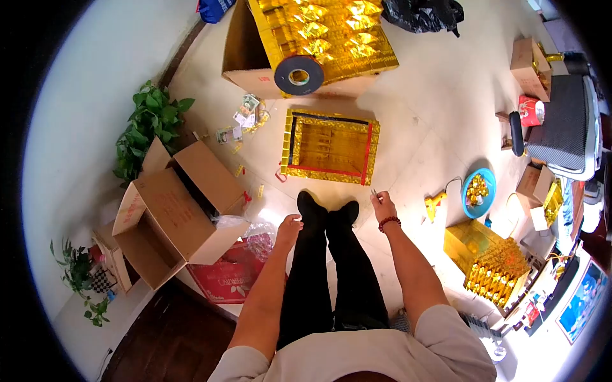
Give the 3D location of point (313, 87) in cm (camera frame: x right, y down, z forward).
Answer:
(-2.0, -26.5, 42.8)

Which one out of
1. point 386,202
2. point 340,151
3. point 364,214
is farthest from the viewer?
point 364,214

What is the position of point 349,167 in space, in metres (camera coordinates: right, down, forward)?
(0.146, -0.147, 1.004)

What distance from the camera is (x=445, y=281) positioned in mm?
1420

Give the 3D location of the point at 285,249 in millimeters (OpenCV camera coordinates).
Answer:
(-92, 138, 486)

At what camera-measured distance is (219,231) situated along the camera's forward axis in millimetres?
845

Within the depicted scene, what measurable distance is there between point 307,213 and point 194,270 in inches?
45.79

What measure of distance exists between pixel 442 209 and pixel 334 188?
0.747 metres

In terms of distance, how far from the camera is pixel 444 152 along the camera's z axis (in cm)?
103.9

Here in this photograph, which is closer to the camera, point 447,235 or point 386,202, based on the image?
point 386,202

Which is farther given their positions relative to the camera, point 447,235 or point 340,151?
point 447,235

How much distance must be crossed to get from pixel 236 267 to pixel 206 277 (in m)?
0.378

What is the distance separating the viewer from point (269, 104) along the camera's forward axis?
0.949 m

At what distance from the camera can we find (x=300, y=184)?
1.070 metres

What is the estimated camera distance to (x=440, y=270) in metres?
1.387

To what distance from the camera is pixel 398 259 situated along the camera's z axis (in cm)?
42.9

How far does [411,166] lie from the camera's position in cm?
106.9

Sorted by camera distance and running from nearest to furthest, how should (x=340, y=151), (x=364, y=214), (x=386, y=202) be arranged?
(x=386, y=202), (x=340, y=151), (x=364, y=214)

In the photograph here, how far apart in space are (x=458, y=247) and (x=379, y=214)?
0.908m

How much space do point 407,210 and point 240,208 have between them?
1011 millimetres

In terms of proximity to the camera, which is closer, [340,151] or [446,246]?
[340,151]

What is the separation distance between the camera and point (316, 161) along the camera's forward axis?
1.008m

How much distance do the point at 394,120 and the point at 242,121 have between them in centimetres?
81.8
